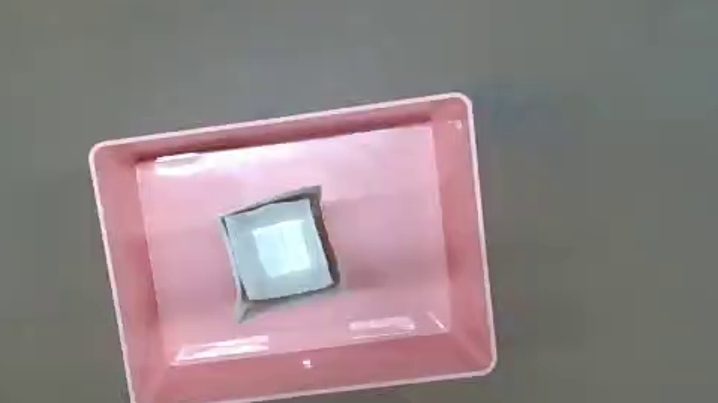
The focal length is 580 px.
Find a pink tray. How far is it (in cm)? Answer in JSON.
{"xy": [391, 165], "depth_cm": 57.5}
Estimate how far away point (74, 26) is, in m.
0.570
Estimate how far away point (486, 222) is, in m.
0.581
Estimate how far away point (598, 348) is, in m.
0.591
